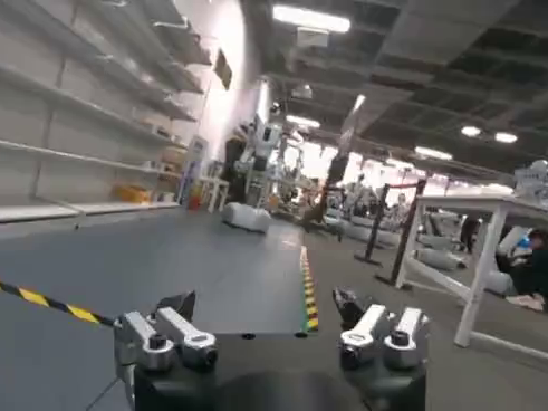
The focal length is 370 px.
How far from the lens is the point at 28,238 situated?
71.14 inches

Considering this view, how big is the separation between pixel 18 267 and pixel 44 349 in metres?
0.655

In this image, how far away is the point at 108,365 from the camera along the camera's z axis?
2.902 ft

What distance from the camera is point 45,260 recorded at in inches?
60.01

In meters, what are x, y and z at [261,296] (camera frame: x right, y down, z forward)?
(-0.065, 0.466, 1.889)

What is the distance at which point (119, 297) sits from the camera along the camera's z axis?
1.352 meters

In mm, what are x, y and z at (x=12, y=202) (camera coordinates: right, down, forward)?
(-1423, -16, 1915)

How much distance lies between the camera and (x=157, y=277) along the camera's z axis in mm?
1745

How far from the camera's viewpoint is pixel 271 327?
4.823 feet

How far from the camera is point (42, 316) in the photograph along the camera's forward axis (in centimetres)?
103.6

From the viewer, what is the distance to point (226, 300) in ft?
5.465

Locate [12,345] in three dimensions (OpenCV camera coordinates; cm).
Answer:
(-63.8, 34.2, 85.0)

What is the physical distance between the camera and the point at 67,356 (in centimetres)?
87.3
